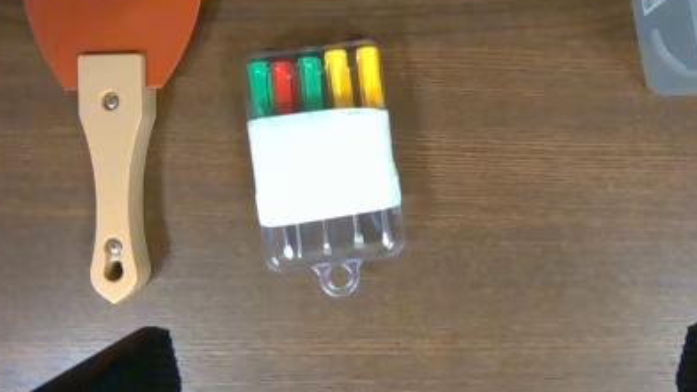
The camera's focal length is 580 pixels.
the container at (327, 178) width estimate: 6.8 centimetres.
